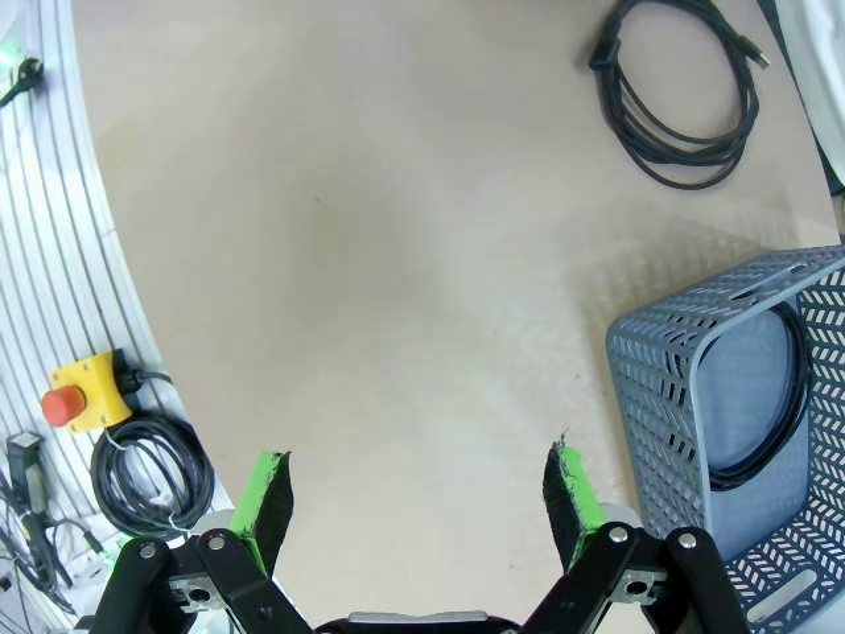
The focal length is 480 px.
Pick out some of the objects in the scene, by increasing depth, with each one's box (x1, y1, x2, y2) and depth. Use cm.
- coiled black cable: [589, 0, 768, 190]; 30.1 cm
- gray plastic basket: [607, 247, 845, 634]; 32.9 cm
- coiled black cable: [709, 302, 811, 491]; 33.2 cm
- coiled black cable: [91, 413, 215, 540]; 44.7 cm

